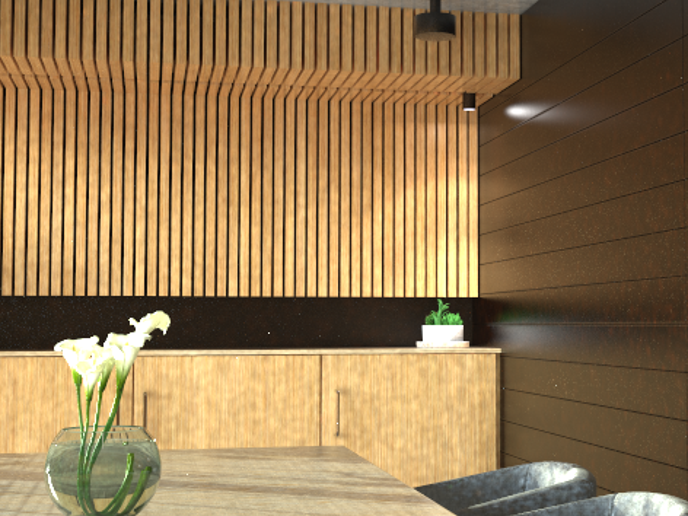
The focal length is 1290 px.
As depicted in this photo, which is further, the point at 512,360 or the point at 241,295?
the point at 241,295

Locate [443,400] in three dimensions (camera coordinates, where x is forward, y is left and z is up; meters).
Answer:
(8.84, -0.69, -0.97)

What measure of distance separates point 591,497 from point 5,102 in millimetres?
6280

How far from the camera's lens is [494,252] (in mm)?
9094

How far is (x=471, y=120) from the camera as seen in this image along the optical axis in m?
9.59

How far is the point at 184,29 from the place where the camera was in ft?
26.8

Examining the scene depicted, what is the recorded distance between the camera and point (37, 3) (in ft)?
26.4

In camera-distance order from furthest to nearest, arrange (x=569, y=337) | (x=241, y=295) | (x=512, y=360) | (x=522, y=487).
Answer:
(x=241, y=295) → (x=512, y=360) → (x=569, y=337) → (x=522, y=487)

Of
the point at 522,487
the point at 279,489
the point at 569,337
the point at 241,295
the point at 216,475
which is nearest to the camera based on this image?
the point at 279,489

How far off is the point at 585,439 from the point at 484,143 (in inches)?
116

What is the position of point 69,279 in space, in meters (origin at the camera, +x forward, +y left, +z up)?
(9.12, 1.88, -0.14)

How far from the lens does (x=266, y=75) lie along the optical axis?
850 centimetres

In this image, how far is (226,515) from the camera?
3.50 meters

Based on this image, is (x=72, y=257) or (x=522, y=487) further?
(x=72, y=257)

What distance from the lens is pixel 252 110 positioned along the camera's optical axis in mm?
9363

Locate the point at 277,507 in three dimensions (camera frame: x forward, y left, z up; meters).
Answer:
(3.63, 0.18, -0.69)

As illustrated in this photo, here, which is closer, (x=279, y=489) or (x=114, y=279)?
(x=279, y=489)

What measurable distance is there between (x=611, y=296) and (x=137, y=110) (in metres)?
4.00

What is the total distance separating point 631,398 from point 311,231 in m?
3.51

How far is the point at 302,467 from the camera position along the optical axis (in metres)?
4.66

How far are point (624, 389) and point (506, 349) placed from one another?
2.26m

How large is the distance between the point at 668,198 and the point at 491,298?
326cm

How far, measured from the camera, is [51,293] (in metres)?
9.09
